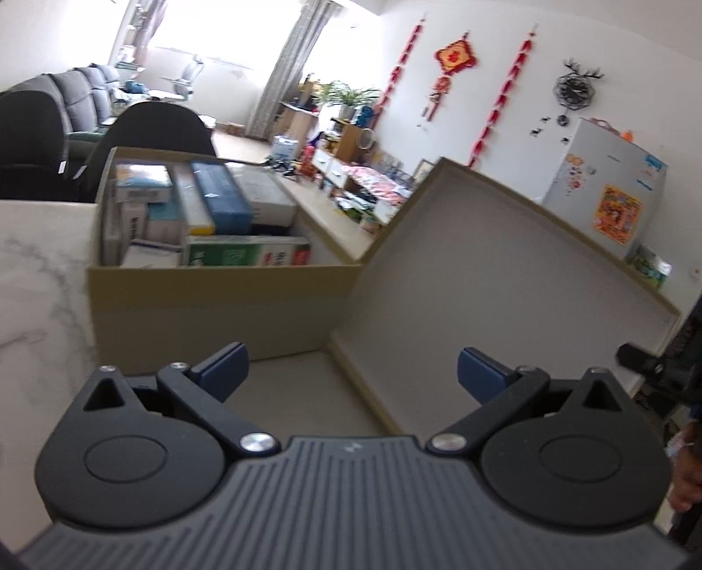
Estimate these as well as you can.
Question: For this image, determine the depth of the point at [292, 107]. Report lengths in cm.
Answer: The camera is 406.5 cm from the point at [292, 107].

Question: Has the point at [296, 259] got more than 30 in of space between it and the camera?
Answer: No.

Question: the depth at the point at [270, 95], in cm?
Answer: Roughly 413.1 cm from the viewpoint.

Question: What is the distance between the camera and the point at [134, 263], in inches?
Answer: That's 10.3 in.

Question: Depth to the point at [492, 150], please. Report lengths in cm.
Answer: Around 218.5 cm.

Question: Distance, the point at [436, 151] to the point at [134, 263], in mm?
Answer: Approximately 2710 mm.

